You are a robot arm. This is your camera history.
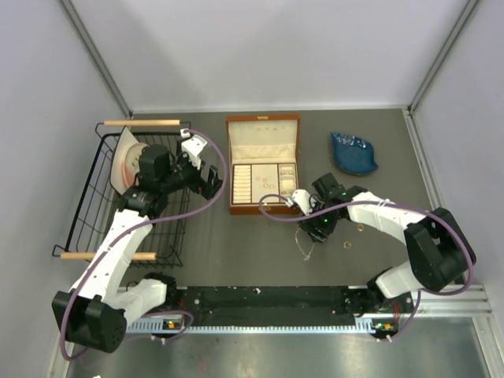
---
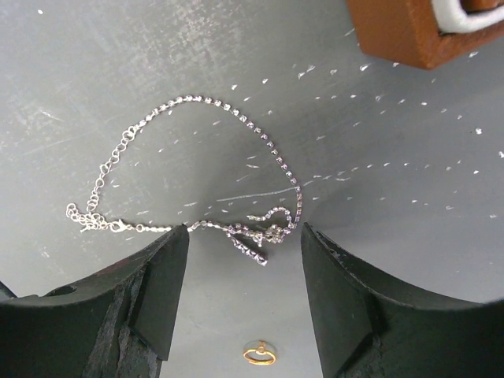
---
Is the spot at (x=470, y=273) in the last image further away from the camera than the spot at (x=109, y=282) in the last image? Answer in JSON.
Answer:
{"answer": true}
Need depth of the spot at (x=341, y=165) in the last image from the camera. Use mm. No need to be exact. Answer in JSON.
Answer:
{"answer_mm": 138}
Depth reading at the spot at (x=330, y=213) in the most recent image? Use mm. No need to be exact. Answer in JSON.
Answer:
{"answer_mm": 150}
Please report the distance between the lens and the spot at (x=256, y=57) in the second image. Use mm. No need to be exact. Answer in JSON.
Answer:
{"answer_mm": 121}
